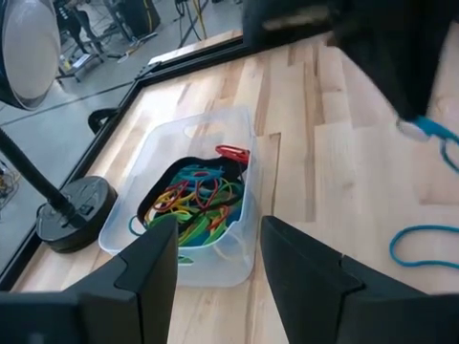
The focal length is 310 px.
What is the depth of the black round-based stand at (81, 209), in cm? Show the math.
Real size ≈ 11.4 cm
Edge pixels: (48, 243), (108, 184)
Size in the image = √((108 − 48)² + (243 − 184)²) = 84 px
Distance = focal length × real size ÷ size in the image = 310 × 11.4 ÷ 84 = 42.1 cm
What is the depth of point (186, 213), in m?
0.338
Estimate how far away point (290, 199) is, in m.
0.341
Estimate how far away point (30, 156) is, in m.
3.166
